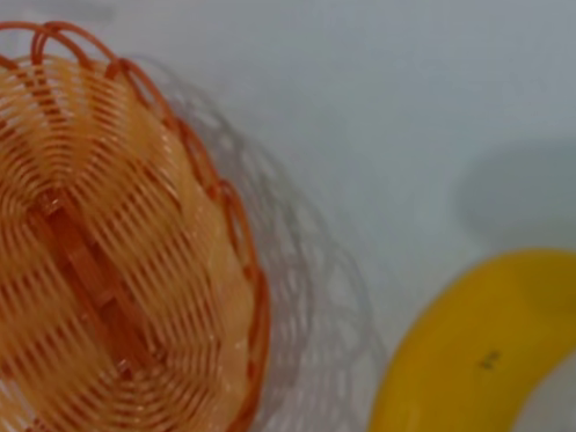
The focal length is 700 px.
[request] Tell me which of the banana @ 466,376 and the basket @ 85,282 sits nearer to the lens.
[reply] The banana.
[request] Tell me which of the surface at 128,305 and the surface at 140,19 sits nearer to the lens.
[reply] The surface at 128,305.
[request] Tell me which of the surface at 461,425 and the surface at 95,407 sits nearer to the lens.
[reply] The surface at 461,425.
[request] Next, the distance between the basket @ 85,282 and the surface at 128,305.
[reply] I get 2.0 cm.
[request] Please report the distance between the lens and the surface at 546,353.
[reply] I'd say 20.2 cm.
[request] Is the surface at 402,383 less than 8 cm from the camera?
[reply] Nope
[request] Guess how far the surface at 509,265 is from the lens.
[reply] Somewhere near 20.2 cm.
